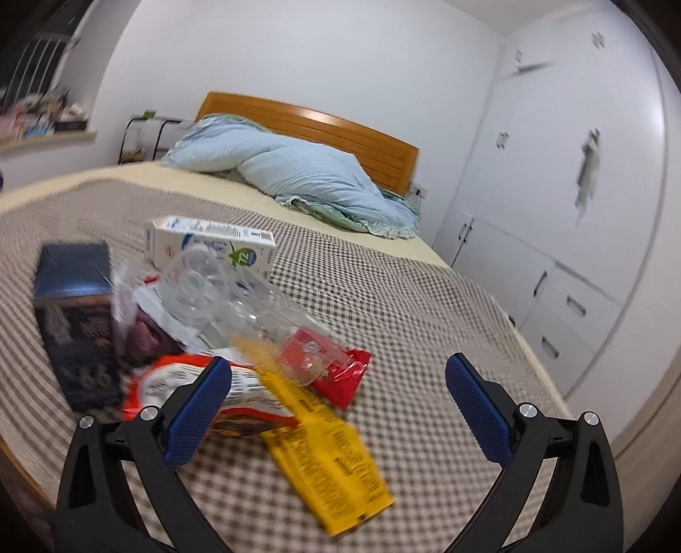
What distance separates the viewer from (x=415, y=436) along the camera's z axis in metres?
0.24

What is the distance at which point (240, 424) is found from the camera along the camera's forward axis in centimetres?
17.3

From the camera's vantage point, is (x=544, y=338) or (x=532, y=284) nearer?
(x=544, y=338)

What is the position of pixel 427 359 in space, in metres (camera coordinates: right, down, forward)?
(0.140, 0.123, 0.385)

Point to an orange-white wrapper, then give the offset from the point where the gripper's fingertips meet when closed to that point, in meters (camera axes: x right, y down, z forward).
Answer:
(243, 391), offset (-0.066, 0.038, 0.030)

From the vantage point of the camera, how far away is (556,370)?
28.46 inches

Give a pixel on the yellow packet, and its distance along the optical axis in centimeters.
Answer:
(332, 460), 18.0 centimeters

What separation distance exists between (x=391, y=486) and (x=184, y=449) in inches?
7.97

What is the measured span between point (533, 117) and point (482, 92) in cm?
81.9

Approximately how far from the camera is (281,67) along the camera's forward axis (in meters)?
1.51

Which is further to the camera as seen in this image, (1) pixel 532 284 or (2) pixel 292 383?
(1) pixel 532 284

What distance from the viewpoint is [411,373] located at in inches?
13.63

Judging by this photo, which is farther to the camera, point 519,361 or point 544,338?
point 544,338

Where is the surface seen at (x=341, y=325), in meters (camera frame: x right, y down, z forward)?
(0.004, 0.066, 0.398)

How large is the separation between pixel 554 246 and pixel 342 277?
1040mm

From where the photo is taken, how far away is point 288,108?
5.311ft

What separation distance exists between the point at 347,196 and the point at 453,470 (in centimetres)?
101.9

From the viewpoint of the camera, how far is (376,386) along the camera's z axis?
30.0 centimetres

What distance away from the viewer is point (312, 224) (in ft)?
3.04
